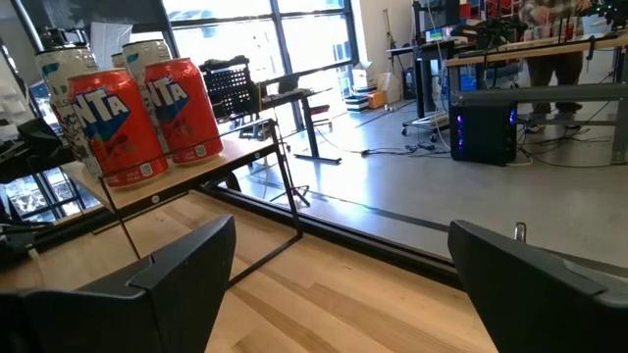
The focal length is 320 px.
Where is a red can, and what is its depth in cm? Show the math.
Position in the image: (105, 97)
Opposite edges: (96, 72), (138, 182)
Apparent size = √((138 − 96)² + (182 − 72)²) = 118 px
Real size ≈ 11.7 cm
Depth = focal length × real size / apparent size = 320 × 11.7 / 118 = 31.7 cm
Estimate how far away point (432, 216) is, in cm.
216.3
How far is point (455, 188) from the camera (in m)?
2.47
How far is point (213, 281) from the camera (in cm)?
8.6
